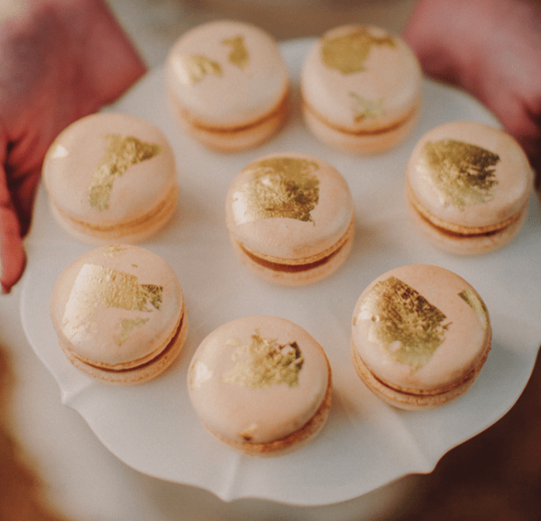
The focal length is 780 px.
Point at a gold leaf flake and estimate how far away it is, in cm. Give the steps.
Pixel: (106, 296)
Edges: (65, 306), (160, 286)
Apparent size = √((160 − 65)² + (306 − 286)²) = 97 px
True size ≈ 3.1 cm
Depth = focal length × true size / apparent size = 780 × 3.1 / 97 = 24.9 cm
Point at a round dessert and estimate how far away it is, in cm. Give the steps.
Pixel: (419, 335)
Edges: (399, 406), (440, 267)
Apparent size = √((440 − 399)² + (406 − 267)²) = 145 px
True size ≈ 4.5 cm
Depth = focal length × true size / apparent size = 780 × 4.5 / 145 = 24.2 cm
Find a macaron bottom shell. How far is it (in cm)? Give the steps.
Pixel: (411, 394)
Edges: (365, 384), (469, 387)
Apparent size = √((469 − 365)² + (387 − 384)²) = 104 px
True size ≈ 3.3 cm
Depth = focal length × true size / apparent size = 780 × 3.3 / 104 = 24.8 cm
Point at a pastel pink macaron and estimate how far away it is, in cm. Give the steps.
Pixel: (261, 385)
Edges: (197, 349), (324, 421)
Apparent size = √((324 − 197)² + (421 − 349)²) = 146 px
True size ≈ 4.5 cm
Depth = focal length × true size / apparent size = 780 × 4.5 / 146 = 24.0 cm
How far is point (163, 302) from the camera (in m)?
0.250
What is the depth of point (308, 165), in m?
0.272
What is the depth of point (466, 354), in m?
0.238
